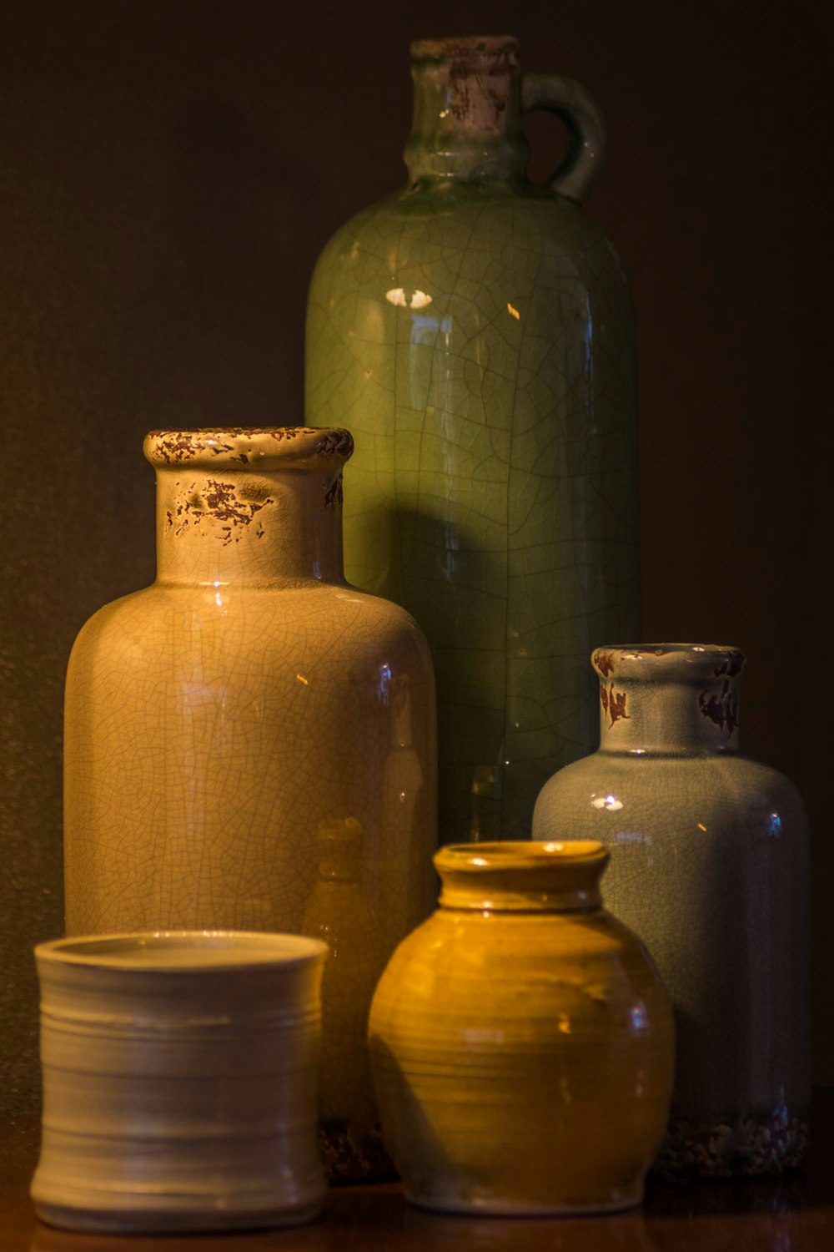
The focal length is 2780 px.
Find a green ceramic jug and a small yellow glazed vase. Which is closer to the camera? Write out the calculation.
Green ceramic jug: pixel (488, 420), depth ~ 106.9 cm
Small yellow glazed vase: pixel (521, 1039), depth ~ 89.6 cm
Comparison: 89.6 < 106.9
Answer: small yellow glazed vase
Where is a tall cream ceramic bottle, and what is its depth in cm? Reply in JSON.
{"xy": [250, 723], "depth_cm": 96.2}
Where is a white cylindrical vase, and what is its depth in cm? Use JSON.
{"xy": [179, 1081], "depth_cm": 88.6}
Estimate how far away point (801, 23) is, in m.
1.323
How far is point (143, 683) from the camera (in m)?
0.972
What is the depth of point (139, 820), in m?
0.973
